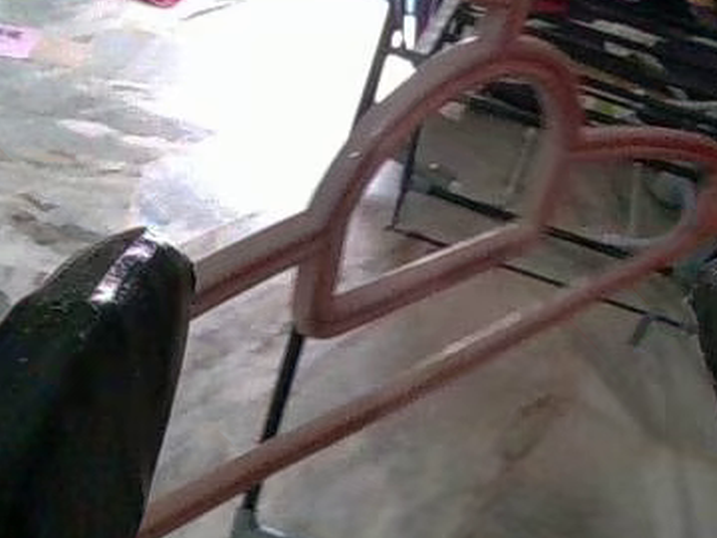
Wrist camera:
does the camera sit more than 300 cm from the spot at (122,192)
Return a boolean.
False
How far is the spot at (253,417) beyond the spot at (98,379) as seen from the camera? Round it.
93 cm.
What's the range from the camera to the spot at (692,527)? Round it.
100 cm.
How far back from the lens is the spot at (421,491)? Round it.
97 cm.
